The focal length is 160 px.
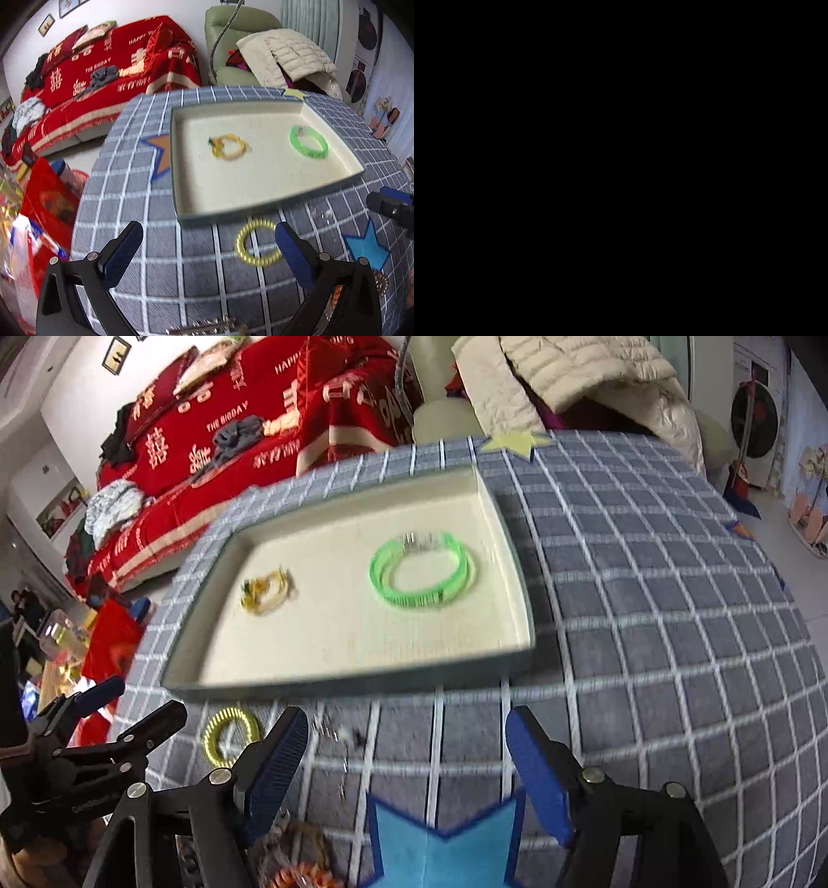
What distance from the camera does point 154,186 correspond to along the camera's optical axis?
0.20 meters

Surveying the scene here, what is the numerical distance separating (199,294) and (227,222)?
80mm

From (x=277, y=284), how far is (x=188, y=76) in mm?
919

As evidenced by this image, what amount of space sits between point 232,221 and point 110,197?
0.536 ft

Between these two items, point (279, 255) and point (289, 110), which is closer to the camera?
point (279, 255)

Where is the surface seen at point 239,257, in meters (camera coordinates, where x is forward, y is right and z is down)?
(0.141, 0.030, 0.079)

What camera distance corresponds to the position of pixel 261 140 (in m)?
0.24

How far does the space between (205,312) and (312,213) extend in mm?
164

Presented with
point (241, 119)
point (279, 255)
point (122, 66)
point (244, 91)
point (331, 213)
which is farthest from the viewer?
point (122, 66)

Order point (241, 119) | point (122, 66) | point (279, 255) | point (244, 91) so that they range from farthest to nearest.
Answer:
1. point (122, 66)
2. point (244, 91)
3. point (241, 119)
4. point (279, 255)

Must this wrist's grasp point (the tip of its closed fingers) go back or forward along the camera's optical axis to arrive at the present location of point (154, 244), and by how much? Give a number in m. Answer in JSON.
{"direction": "forward", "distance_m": 0.021}

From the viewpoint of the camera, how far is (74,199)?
1.215ft

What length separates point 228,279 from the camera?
12.9 cm

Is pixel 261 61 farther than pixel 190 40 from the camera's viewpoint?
No

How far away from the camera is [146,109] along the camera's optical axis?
33.5 centimetres

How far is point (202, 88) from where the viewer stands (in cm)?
39.1

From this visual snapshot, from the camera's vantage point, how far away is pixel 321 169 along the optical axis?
20.3cm

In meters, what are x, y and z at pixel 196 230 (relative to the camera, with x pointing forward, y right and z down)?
(0.162, -0.013, 0.056)

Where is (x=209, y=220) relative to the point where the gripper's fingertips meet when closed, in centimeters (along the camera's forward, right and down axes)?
(1.8, 0.1, 0.7)

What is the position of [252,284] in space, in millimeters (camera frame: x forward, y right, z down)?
(124, 42, 103)

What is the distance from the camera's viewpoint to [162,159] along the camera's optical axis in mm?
228

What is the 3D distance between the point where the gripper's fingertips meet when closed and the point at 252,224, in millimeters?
56

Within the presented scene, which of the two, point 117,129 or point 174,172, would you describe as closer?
point 174,172

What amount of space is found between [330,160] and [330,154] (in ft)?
0.06

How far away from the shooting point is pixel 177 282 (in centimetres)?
12.8

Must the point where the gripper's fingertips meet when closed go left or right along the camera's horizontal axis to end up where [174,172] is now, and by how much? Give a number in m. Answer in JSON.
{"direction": "left", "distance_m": 0.038}

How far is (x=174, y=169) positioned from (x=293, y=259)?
14.5 cm
